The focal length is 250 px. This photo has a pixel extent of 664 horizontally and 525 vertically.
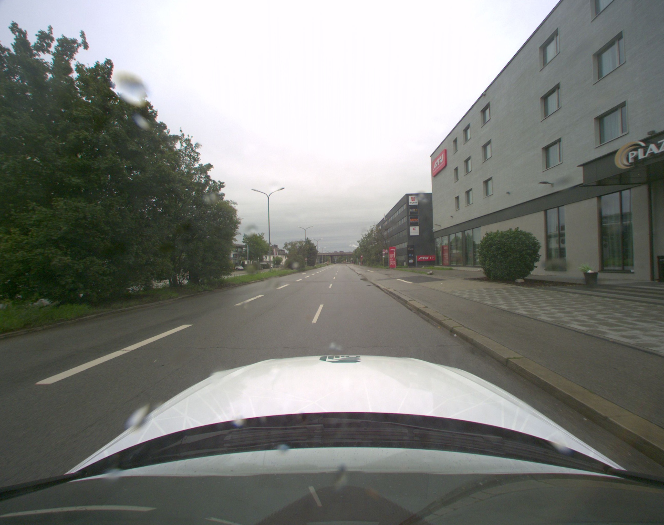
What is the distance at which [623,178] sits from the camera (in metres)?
9.79

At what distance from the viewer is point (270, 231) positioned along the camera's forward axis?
99.2ft

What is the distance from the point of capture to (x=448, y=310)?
6.91 metres

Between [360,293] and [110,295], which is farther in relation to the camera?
[360,293]

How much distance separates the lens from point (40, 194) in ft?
21.9

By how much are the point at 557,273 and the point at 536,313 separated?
1222 centimetres

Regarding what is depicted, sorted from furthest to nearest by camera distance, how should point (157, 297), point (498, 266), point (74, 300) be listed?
point (498, 266) > point (157, 297) > point (74, 300)

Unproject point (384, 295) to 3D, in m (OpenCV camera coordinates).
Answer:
(2.14, 1.54, 11.07)

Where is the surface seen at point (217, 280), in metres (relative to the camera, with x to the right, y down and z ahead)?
(-7.71, 1.26, 16.04)

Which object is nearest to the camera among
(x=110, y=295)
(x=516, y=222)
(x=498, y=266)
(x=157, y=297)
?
(x=110, y=295)

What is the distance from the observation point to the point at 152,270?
9.49m

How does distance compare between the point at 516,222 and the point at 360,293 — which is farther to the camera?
the point at 516,222

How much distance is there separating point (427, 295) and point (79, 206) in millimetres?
11258

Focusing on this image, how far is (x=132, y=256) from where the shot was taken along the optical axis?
8.54 metres

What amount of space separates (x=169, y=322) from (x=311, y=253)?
5954 cm

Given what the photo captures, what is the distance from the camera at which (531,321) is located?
5.39 m

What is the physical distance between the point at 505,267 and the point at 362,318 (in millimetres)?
9263

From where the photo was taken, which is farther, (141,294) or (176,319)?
(141,294)

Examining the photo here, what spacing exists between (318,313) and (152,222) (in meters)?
7.43

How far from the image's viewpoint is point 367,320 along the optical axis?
6.54m

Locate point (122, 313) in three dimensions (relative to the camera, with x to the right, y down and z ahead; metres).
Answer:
(-6.69, 1.63, 7.78)

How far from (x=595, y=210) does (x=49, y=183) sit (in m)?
22.0

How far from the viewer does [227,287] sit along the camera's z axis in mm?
15551
